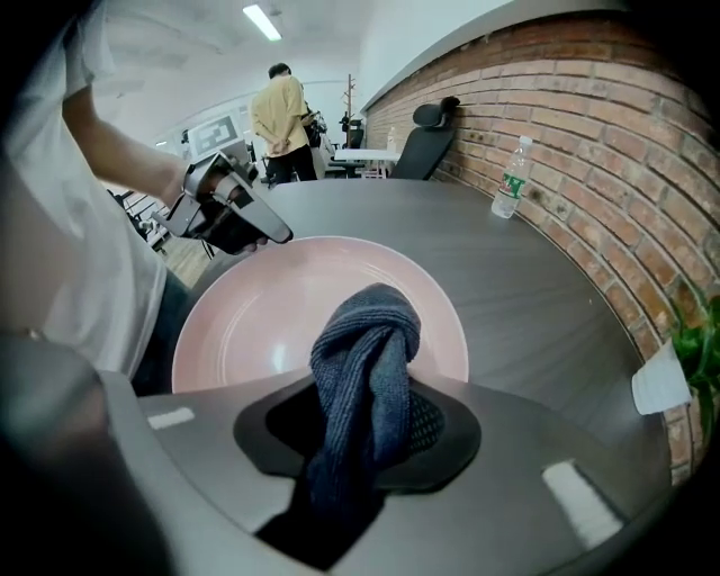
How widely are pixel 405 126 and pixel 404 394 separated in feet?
5.955

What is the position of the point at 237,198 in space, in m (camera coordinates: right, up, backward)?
(-0.138, 0.093, -0.156)

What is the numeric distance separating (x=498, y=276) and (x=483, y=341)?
0.129 m

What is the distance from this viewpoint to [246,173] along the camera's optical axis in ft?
0.610

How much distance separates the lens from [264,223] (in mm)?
178

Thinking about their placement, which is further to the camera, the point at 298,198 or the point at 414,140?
the point at 414,140

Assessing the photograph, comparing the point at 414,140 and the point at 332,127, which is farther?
the point at 332,127

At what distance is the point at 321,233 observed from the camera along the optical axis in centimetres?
29.0

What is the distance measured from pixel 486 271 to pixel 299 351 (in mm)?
272

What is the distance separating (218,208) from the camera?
17.1 centimetres

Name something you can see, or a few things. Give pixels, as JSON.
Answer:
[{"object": "brick wall", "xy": [541, 101]}]

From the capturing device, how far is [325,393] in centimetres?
6.9

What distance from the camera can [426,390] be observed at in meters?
0.067

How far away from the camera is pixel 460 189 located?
547mm

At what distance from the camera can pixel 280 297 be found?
184mm

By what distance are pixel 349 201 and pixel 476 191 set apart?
537 millimetres

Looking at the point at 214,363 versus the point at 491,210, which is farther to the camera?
the point at 491,210

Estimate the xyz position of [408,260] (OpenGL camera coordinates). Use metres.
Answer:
(0.055, 0.024, -0.188)
